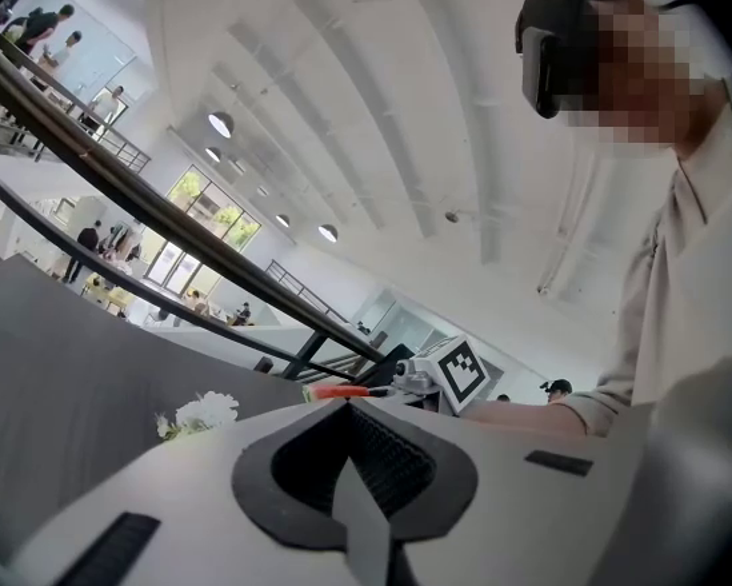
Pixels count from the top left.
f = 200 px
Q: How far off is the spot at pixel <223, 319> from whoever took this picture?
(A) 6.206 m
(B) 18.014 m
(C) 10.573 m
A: (A) 6.206 m
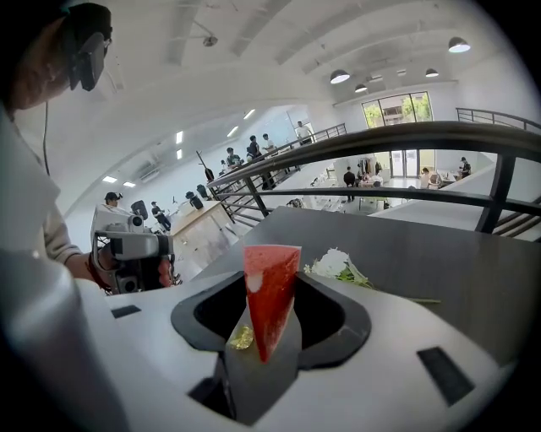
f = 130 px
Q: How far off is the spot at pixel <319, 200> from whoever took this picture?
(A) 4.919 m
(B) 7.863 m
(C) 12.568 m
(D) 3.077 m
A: (A) 4.919 m
